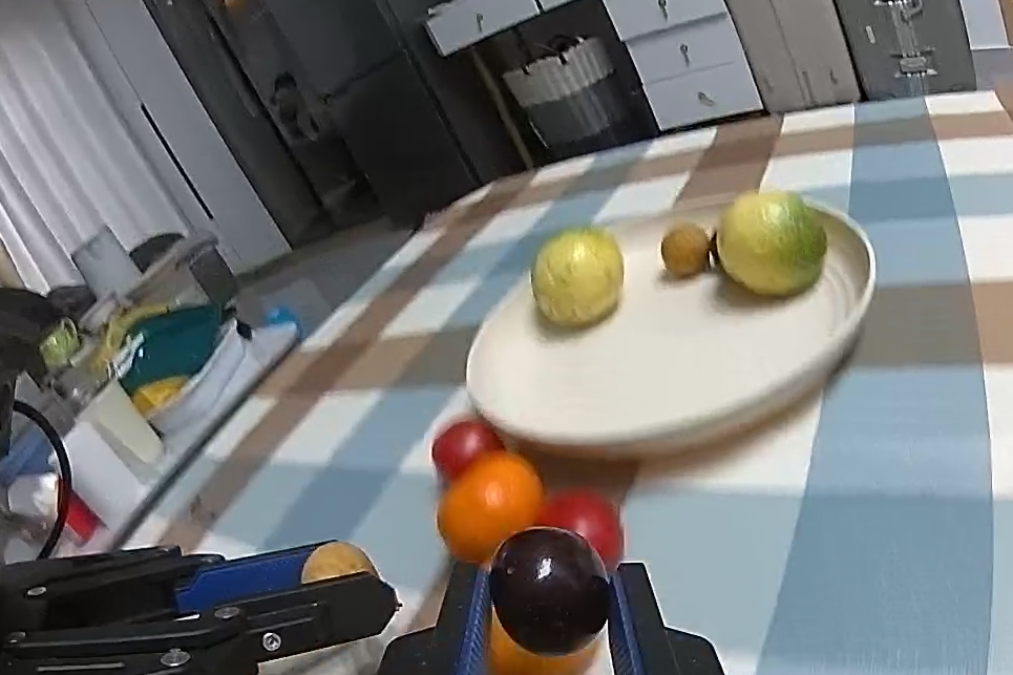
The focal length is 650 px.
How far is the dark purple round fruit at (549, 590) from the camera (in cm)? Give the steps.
Real size ≈ 2.5 cm
Endpoints: (532, 528), (568, 653)
Size in the image = √((568 - 532)² + (653 - 528)²) = 130 px
Distance = focal length × real size / size in the image = 650 × 2.5 / 130 = 12.5 cm
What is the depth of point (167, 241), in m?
1.894
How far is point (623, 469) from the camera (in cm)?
25.1
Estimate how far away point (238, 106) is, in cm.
250.8
